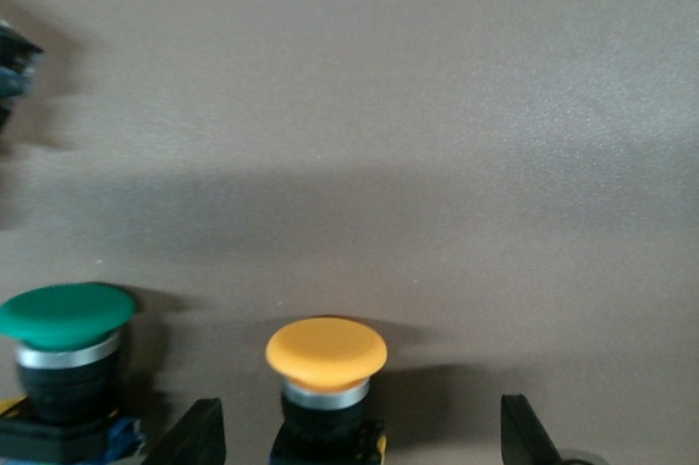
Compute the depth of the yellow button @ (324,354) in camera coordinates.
6.0 inches
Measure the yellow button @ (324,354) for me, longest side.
1.5 inches
